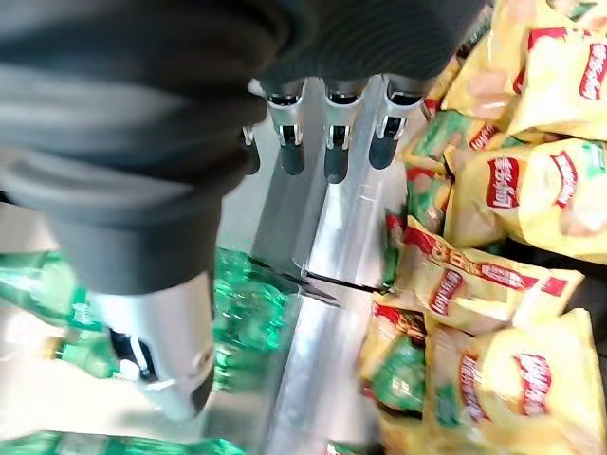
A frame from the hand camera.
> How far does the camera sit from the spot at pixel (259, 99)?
5.8 centimetres, roughly.
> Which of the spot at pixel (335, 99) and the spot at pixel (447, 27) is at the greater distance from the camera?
I think the spot at pixel (335, 99).
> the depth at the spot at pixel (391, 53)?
I'd say 7.5 centimetres.
